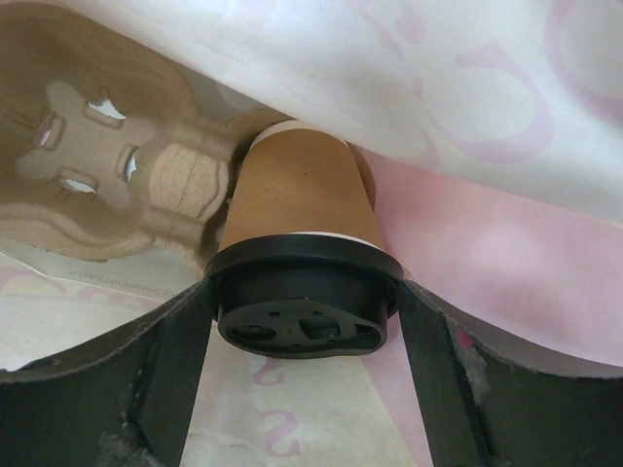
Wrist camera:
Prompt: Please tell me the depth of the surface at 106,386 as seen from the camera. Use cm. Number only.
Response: 7.0

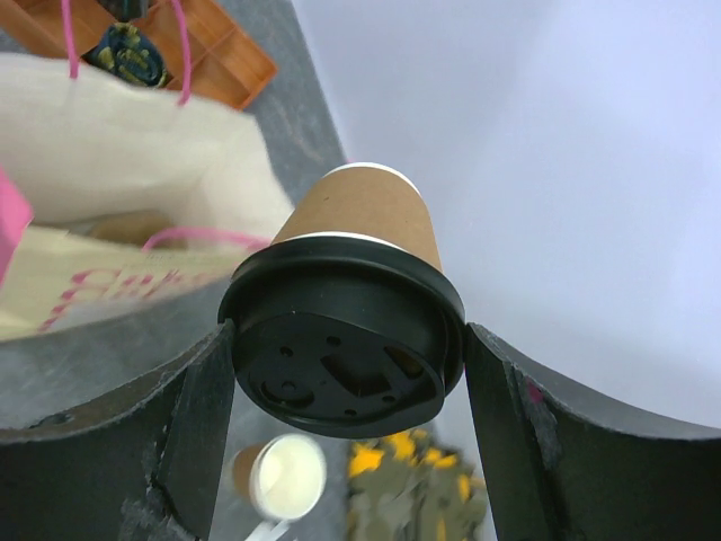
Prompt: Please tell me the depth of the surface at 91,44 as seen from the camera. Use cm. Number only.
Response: 57.6

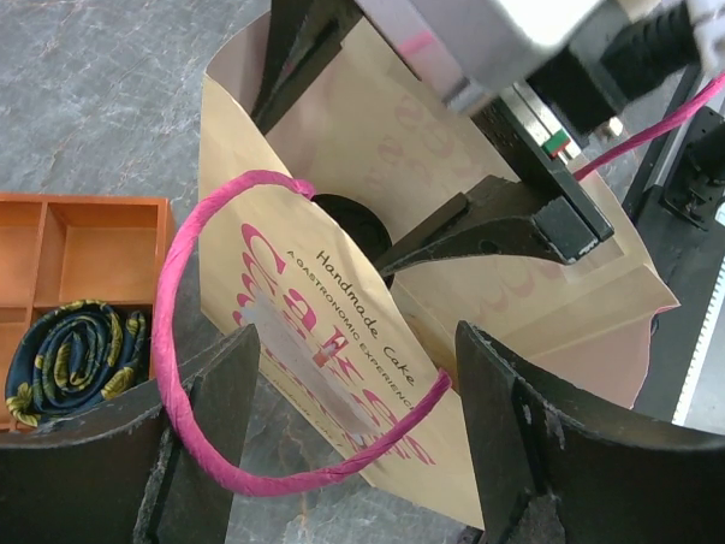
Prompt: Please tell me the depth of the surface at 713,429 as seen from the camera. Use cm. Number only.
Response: 47.8

